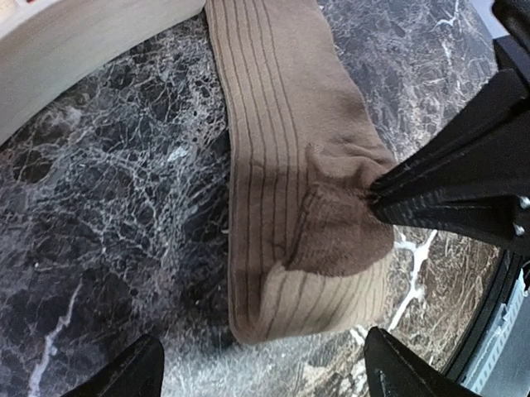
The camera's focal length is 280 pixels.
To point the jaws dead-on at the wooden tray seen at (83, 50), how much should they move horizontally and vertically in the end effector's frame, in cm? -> Left by 7.2 cm, up by 10.6 cm.
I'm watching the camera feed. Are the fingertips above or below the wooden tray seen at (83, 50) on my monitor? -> Below.
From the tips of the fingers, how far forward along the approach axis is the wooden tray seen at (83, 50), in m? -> 0.041 m.
